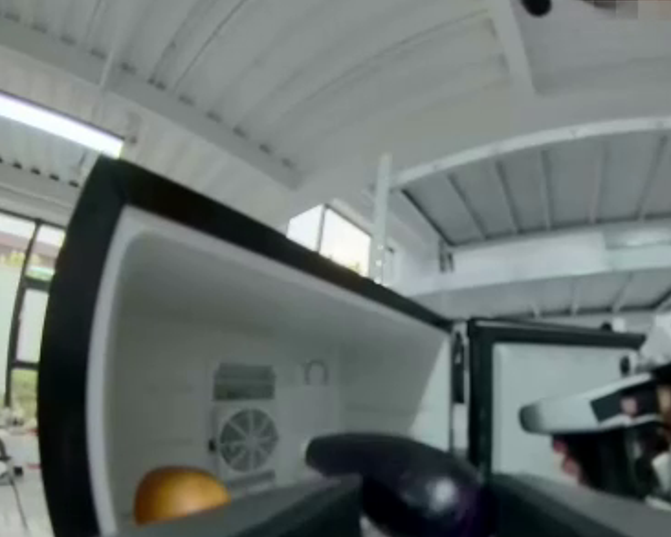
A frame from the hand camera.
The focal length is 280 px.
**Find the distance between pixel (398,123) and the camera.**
Roughly 194 centimetres from the viewpoint.

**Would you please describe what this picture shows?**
A gripper holds a dark purple eggplant in front of an open fridge-like compartment with a white interior, where a round orange object sits, inside a bright building with a white ribbed ceiling.

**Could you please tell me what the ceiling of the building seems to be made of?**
The ceiling seems to be made of corrugated metal.

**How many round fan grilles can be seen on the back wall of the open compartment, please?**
There is one round fan grille.

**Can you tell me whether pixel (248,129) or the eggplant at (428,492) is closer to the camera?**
The eggplant at (428,492), it seems.

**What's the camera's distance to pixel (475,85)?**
148 centimetres from the camera.

